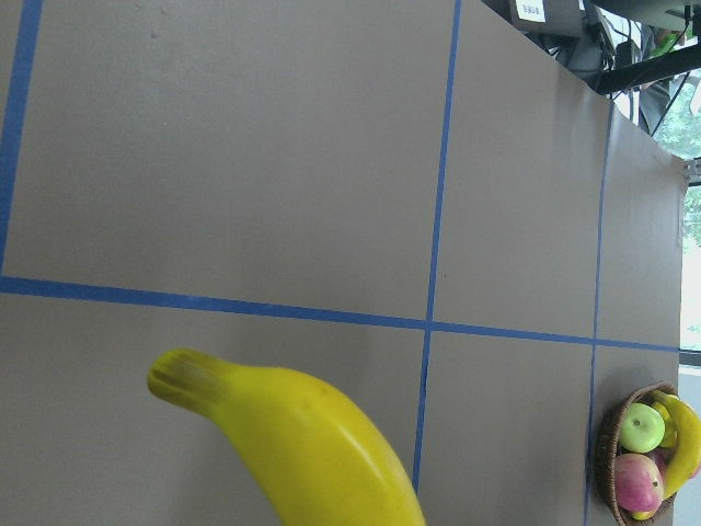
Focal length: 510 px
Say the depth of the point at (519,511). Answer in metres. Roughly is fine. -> Estimated at 0.66 metres.
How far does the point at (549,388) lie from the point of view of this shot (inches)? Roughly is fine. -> 28 inches, roughly.
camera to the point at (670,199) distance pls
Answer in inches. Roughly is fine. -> Roughly 40 inches.
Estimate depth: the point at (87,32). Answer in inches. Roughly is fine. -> About 13 inches.
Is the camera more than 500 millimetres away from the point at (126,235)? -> Nope
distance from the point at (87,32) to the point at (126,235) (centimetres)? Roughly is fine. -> ~14 centimetres
